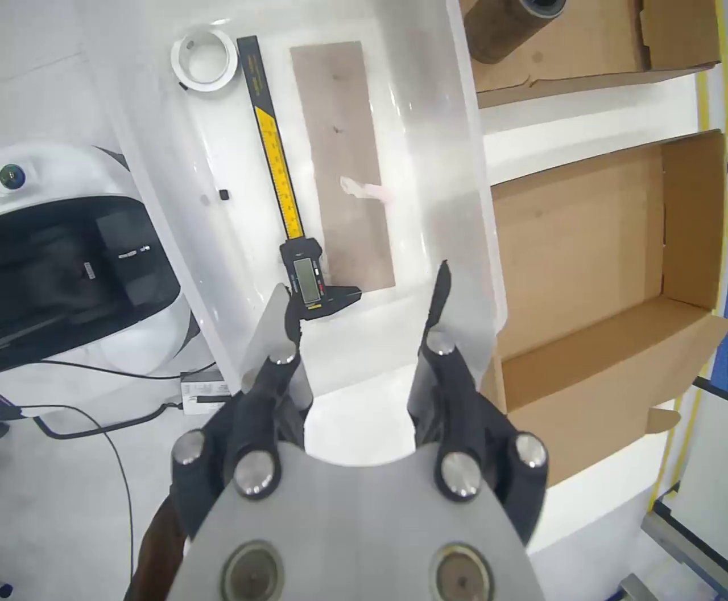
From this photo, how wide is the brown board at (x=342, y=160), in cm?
5.8 cm
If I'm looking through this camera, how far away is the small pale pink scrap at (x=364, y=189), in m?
0.248 m
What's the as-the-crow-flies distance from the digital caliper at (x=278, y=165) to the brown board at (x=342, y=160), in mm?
55 mm
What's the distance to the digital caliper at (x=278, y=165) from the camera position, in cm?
22.3 cm
